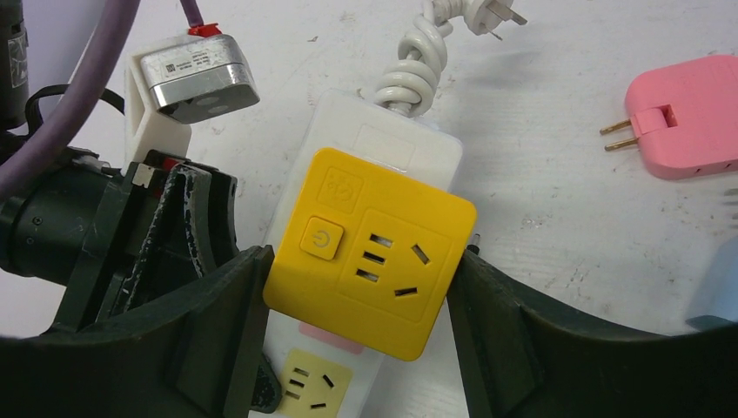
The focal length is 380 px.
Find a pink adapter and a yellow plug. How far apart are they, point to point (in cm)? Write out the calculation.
Pink adapter: at (682, 95), depth ≈ 20.8 cm
Yellow plug: at (378, 232), depth ≈ 12.3 cm
Difference in the image plane ≈ 18.7 cm
Depth difference = 20.8 - 12.3 = 8.5 cm
Distance = √(difference in the image plane² + depth difference²) = √(18.7² + 8.5²) = 20.5 cm
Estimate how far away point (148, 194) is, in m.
0.16
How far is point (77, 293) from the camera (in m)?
0.15
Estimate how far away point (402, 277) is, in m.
0.12
